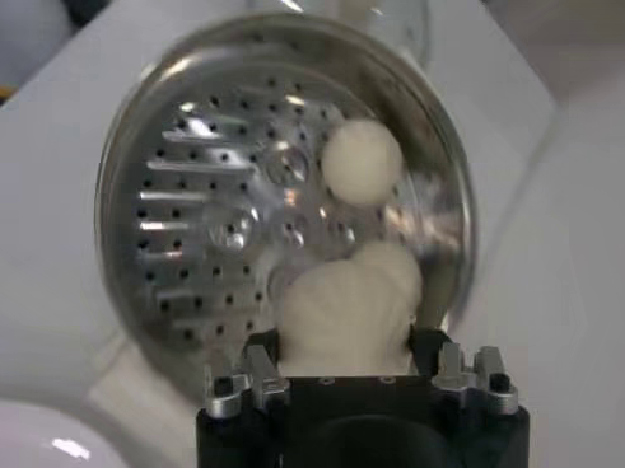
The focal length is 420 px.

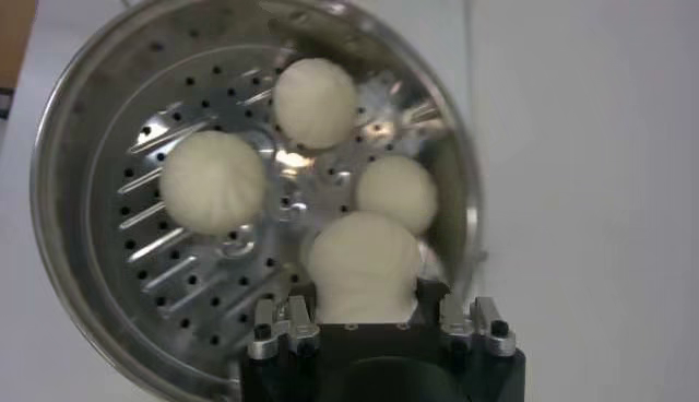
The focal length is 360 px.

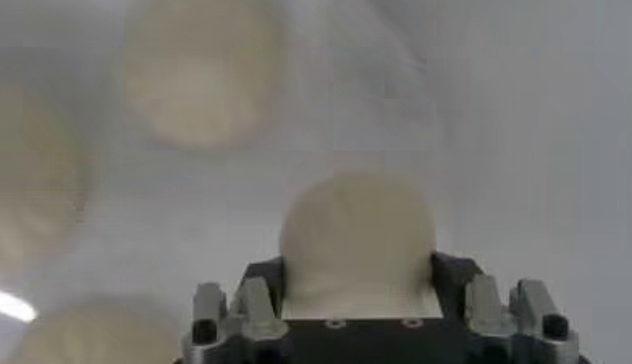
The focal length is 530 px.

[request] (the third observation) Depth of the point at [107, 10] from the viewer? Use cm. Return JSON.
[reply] {"result_cm": 25.7}
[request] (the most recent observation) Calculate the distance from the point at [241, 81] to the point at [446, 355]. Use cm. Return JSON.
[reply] {"result_cm": 18.4}
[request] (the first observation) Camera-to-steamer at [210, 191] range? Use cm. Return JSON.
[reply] {"result_cm": 33.9}
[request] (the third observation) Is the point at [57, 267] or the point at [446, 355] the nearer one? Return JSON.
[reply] {"result": "point at [446, 355]"}
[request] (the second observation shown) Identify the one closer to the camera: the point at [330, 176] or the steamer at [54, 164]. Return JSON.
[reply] {"result": "steamer at [54, 164]"}
